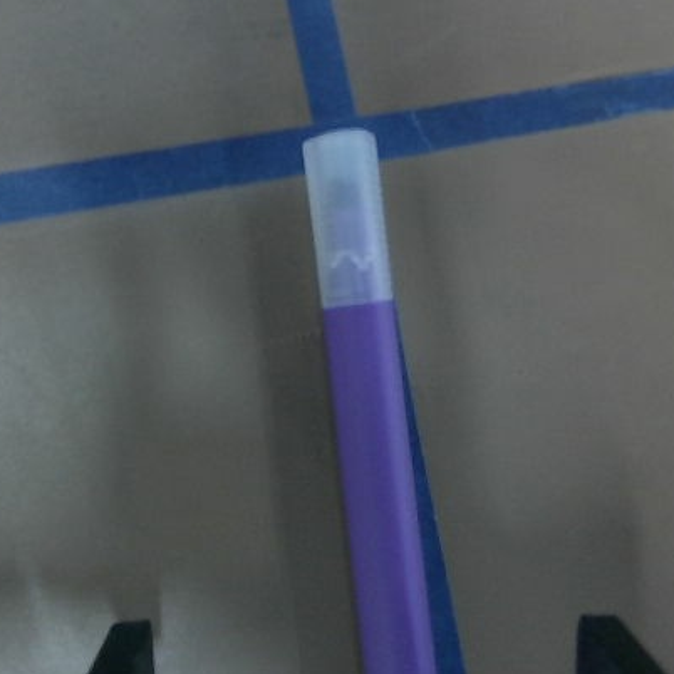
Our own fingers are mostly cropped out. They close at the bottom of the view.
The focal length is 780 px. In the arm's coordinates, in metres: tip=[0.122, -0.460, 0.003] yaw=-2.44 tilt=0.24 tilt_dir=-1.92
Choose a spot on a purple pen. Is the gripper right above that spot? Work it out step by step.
Purple pen: at (339, 160)
Spot straight below the gripper: (352, 632)
Offset right in the picture ≈ -0.003 m
Offset up in the picture ≈ 0.101 m
Picture right, in the arm's axes = (cos(yaw), sin(yaw)) = (cos(-2.44), sin(-2.44)) = (-0.764, -0.645)
Picture up, in the arm's axes = (-sin(yaw), cos(yaw)) = (0.645, -0.764)
Move = offset right × picture right + offset up × picture up = -0.003 × (-0.764, -0.645) + 0.101 × (0.645, -0.764) = (0.067, -0.075) m
Goal = tip + move = (0.122, -0.460) + (0.067, -0.075) = (0.189, -0.535) m
Distance to move = √(0.067² + (-0.075)²) = 0.101 m
Lined up (within 0.02 m)? 0.101 ≥ 0.02, so no
